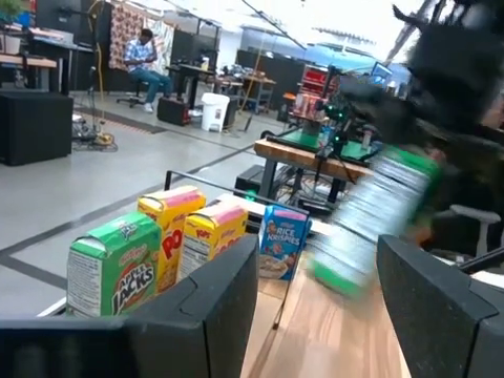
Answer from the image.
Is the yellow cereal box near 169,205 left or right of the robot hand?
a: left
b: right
a
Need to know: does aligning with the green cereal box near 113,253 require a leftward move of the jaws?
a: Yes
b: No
a
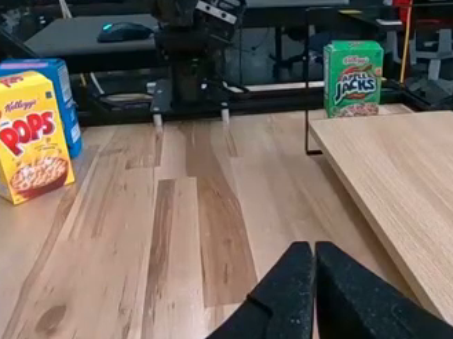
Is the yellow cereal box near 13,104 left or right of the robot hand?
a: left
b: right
a
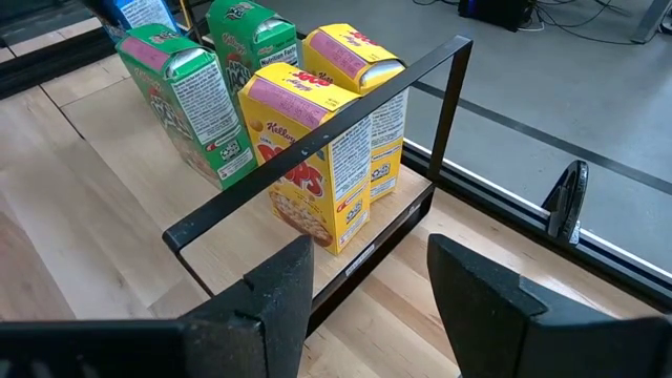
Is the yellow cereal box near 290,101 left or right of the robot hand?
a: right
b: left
b
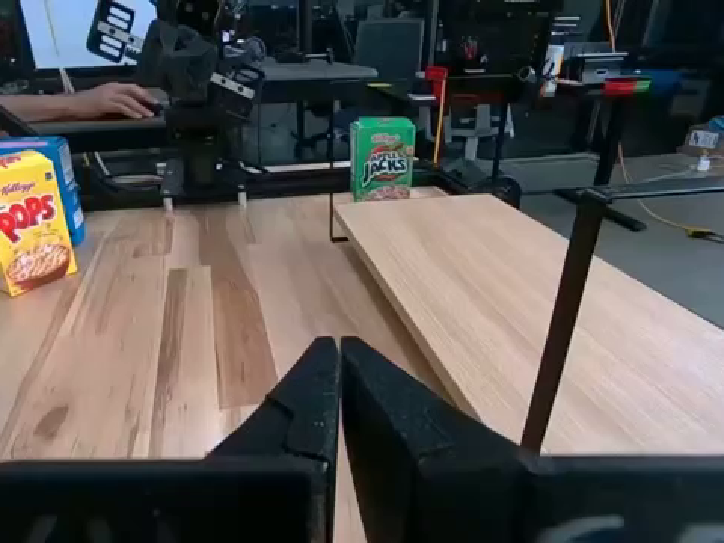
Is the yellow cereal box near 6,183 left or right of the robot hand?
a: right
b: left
b
